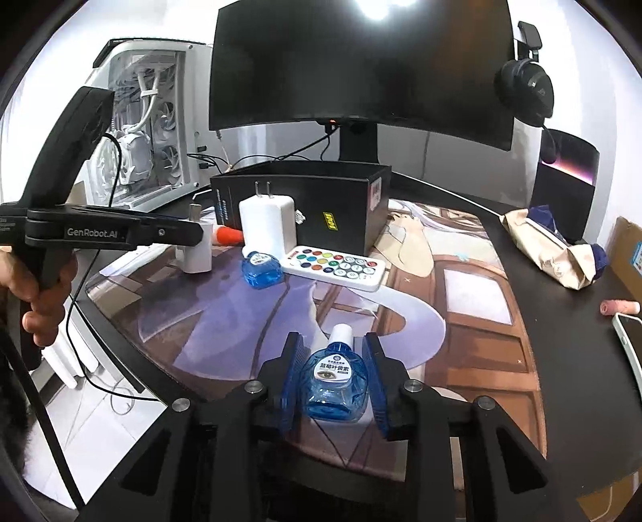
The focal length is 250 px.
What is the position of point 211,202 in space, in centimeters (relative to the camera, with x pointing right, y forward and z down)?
(-22.8, 41.1, -14.5)

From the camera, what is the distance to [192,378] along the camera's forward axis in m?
0.113

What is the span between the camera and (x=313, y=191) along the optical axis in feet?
0.644

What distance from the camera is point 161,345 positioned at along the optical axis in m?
0.130

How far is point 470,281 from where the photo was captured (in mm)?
192

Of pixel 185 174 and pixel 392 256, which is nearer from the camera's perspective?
pixel 392 256

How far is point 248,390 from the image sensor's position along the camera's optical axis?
75mm

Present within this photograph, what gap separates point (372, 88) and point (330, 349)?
15.74 inches

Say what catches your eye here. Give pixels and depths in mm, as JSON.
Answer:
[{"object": "white computer case", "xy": [149, 121], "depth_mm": 403}, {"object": "blue eye-drop bottle", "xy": [335, 386], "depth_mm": 94}]

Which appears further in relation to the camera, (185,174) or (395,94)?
(185,174)

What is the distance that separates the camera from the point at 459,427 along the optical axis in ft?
0.207

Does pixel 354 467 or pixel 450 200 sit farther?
pixel 450 200

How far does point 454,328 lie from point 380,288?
64 mm

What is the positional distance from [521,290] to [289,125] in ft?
2.198

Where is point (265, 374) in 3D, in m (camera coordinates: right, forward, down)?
(-0.026, 0.087, 0.037)

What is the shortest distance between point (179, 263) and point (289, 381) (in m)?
0.164

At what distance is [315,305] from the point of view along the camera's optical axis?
16.9 cm

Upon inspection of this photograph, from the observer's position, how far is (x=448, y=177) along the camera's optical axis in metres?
0.503
